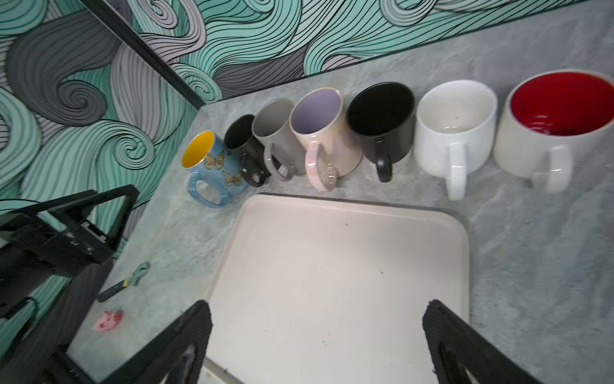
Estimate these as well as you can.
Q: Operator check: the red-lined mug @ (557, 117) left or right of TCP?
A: Right.
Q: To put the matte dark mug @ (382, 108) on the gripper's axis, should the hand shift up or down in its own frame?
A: Up.
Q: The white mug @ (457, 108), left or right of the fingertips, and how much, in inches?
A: 8 in to the right.
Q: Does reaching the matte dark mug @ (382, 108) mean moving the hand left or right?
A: Right.
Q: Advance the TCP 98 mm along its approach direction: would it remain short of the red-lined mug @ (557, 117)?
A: Yes.
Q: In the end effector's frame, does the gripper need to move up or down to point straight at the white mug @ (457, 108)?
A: Up.
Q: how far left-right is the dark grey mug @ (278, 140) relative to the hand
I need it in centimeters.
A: 6 cm to the left.
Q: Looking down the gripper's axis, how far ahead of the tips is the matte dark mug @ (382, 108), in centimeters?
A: 28 cm.
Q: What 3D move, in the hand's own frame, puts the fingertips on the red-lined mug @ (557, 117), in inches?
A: 11 in to the right, 2 in up and 8 in forward.
